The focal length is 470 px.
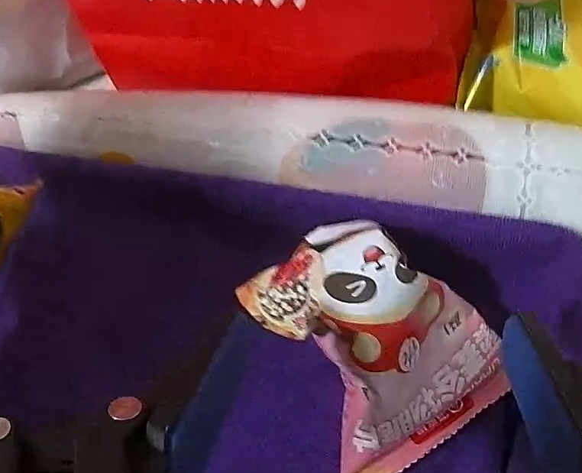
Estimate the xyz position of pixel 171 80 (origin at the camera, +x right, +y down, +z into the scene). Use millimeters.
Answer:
(-73, -89, 261)

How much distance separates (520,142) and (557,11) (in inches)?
3.53

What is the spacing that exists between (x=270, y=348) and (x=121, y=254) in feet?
0.290

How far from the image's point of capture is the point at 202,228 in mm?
208

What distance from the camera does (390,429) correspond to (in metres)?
0.141

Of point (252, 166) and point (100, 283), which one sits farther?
point (100, 283)

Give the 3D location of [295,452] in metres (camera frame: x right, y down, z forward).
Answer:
(-0.001, 0.082, 0.167)

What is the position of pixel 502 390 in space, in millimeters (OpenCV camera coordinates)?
(75, 58, 153)

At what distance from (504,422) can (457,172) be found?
9.7 centimetres

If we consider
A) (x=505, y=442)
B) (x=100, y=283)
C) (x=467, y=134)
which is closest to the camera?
(x=505, y=442)

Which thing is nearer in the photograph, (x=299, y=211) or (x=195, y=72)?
(x=299, y=211)

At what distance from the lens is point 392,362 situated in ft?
0.449

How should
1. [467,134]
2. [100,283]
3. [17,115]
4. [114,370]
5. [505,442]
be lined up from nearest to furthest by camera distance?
[505,442] → [467,134] → [114,370] → [100,283] → [17,115]

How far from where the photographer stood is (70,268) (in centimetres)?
22.5

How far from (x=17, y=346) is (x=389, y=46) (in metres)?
0.234

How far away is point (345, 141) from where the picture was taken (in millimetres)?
185

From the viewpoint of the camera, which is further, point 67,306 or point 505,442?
point 67,306

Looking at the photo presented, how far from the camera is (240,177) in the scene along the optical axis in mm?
196

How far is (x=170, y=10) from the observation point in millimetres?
215

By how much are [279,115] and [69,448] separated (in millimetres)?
157

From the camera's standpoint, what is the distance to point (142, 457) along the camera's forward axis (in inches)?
2.91

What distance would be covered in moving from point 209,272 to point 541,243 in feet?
0.452

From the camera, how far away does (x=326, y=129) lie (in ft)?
0.619
